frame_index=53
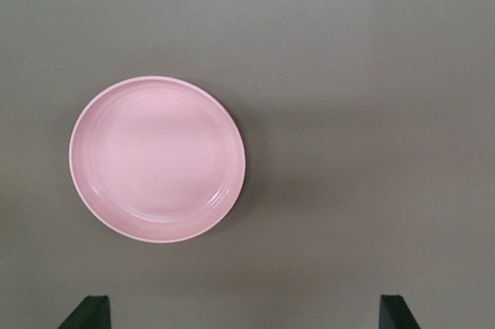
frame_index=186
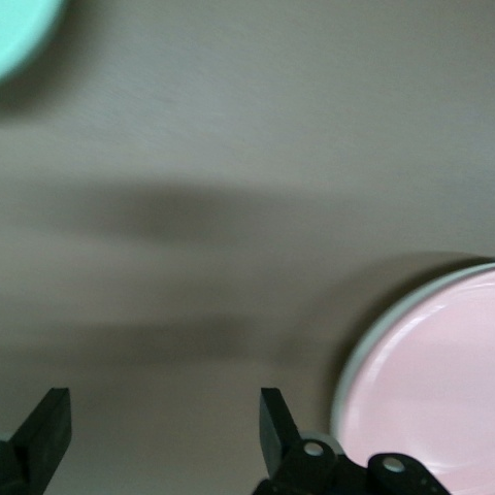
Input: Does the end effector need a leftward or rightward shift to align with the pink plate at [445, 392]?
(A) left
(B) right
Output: B
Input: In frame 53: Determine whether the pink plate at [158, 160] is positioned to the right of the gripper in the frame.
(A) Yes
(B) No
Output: B
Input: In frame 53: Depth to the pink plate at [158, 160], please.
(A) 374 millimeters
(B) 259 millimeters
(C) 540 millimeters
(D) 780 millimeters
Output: C
